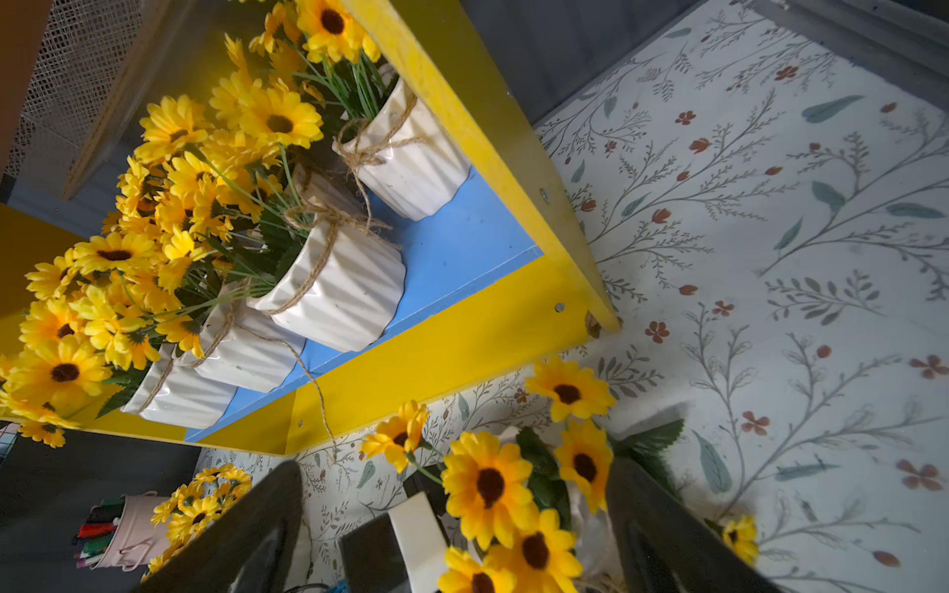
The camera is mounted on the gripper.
fingertips to the sunflower pot at (420, 174), full move in tool frame pls In gripper coordinates, the offset from the fingertips to the sunflower pot at (420, 174) is 3.2 centimetres to the left, 4.9 centimetres up and 19.9 centimetres forward.
fingertips to the blue board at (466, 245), full move in tool frame pls In gripper coordinates, the offset from the fingertips to the blue board is 0.3 centimetres to the right, 0.6 centimetres up and 16.9 centimetres forward.
